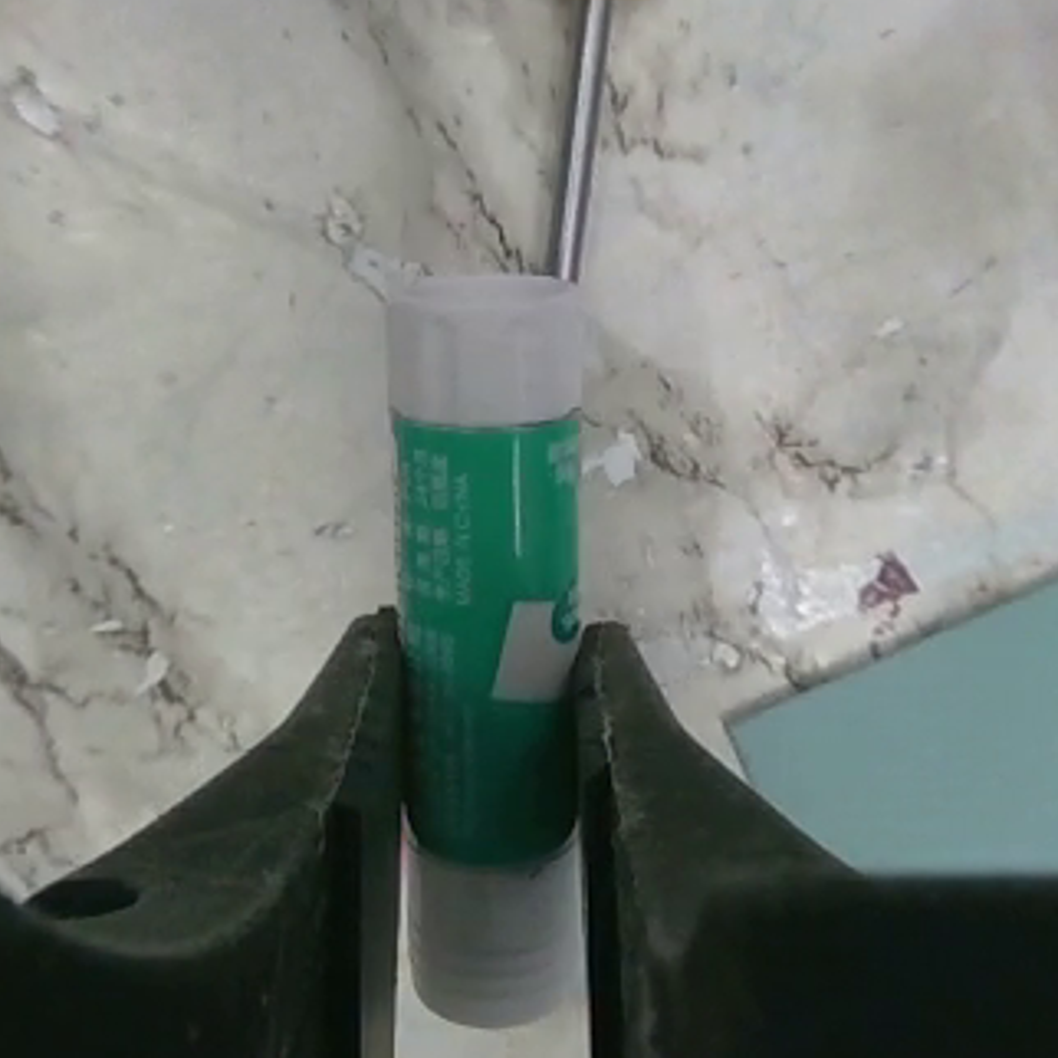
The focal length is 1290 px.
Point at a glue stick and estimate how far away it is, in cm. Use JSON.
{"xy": [481, 343], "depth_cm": 11.8}
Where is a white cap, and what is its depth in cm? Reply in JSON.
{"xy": [491, 931], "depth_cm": 13.5}
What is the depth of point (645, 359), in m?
0.188
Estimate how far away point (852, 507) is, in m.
0.195
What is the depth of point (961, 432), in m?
0.193
